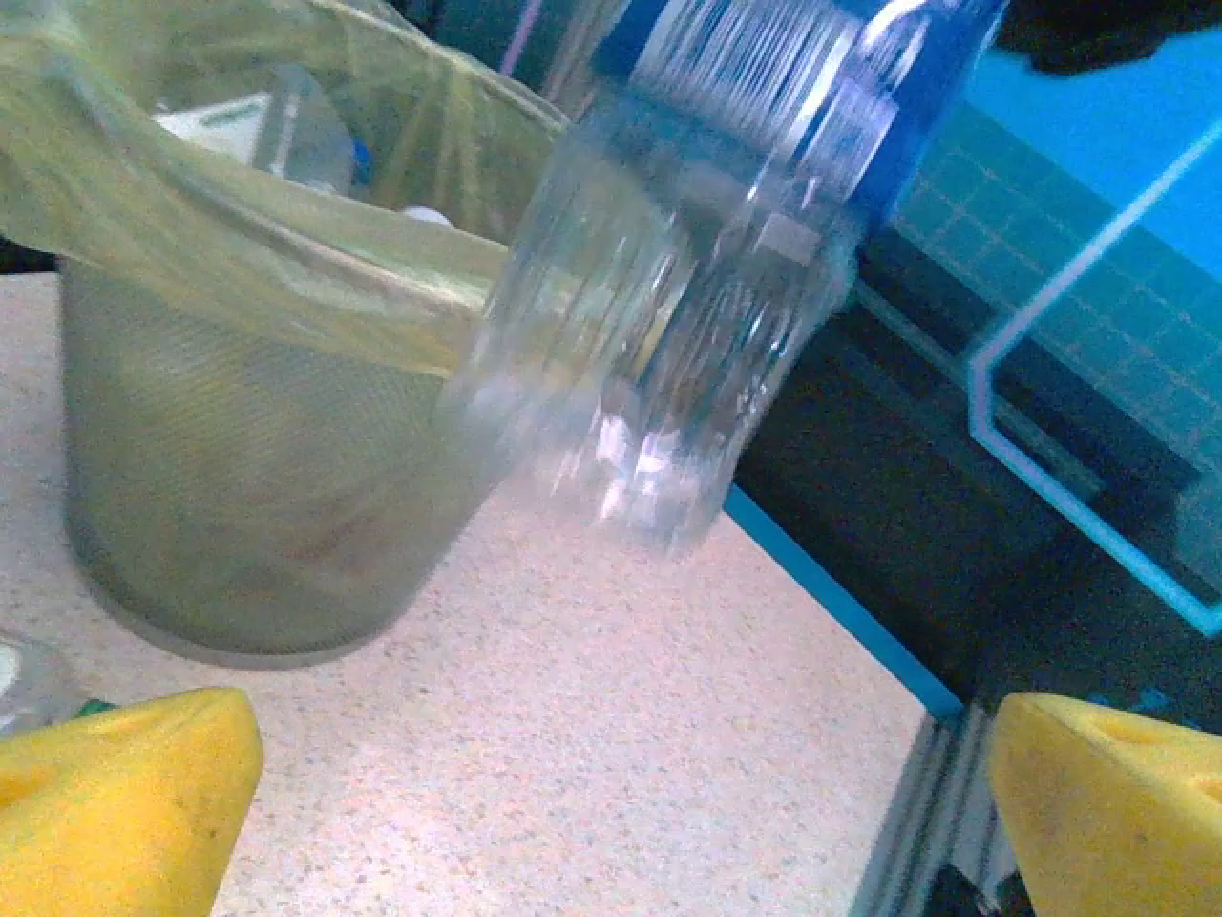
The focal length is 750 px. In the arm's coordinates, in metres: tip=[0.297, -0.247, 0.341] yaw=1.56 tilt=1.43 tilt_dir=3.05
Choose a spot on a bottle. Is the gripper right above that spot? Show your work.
Bottle: at (659, 365)
Going straight down, the gripper lands: below the image
Error right in the image ≈ -0.005 m
Error up in the image ≈ 0.055 m
Image right, in the arm's axes = (cos(yaw), sin(yaw)) = (cos(1.56), sin(1.56)) = (0.011, 1.000)
Image up, in the arm's axes = (-sin(yaw), cos(yaw)) = (-1.000, 0.011)
Move = error right * image right + error up * image up = -0.005 * (0.011, 1.000) + 0.055 * (-1.000, 0.011) = (-0.055, -0.004) m
Target = tip + move = (0.297, -0.247) + (-0.055, -0.004) = (0.242, -0.251) m
Distance to move = sqrt((-0.055)^2 + (-0.004)^2) = 0.055 m
Lined up (within 0.02 m)? 0.055 >= 0.02, so no
